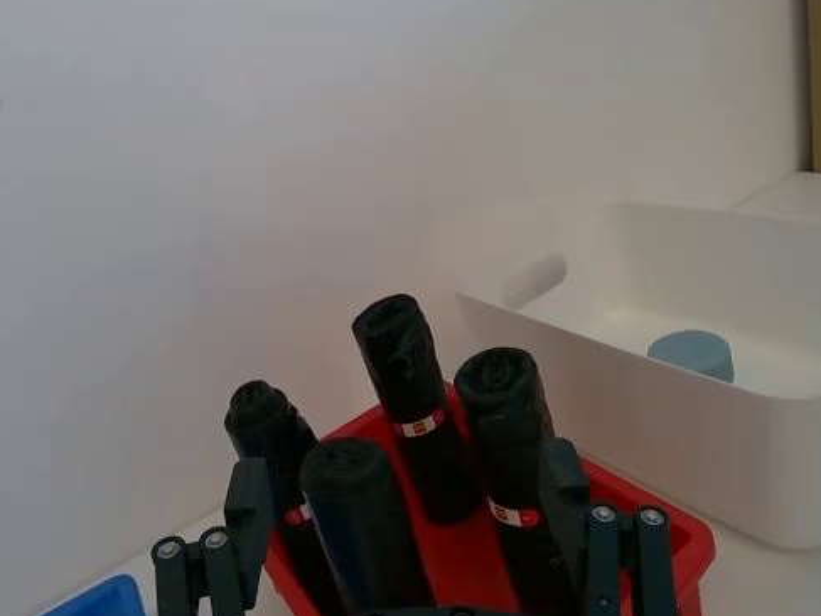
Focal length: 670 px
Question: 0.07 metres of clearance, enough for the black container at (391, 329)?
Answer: yes

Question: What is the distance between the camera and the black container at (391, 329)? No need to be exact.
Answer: 39 centimetres

